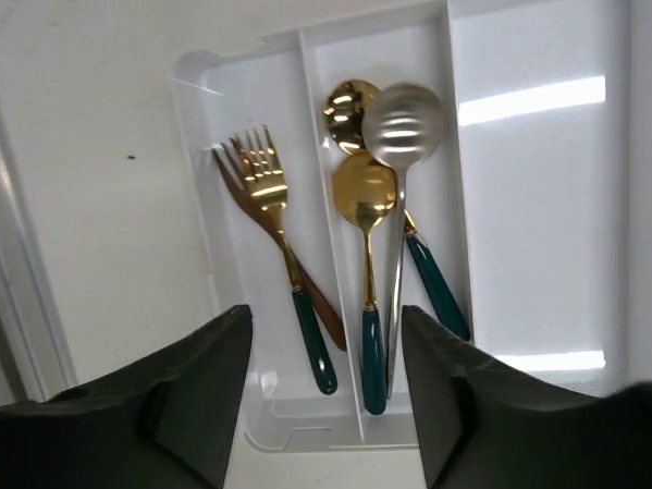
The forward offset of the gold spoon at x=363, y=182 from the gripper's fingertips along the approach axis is 0.129 meters.
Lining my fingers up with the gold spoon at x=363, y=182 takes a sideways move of 0.020 meters right.
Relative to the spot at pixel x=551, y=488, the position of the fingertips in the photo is higher.
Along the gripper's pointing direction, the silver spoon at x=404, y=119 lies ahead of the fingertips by 0.135 meters.
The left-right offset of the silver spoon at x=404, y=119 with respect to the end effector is 0.043 meters right.
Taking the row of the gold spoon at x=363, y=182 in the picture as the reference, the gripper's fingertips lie below it.
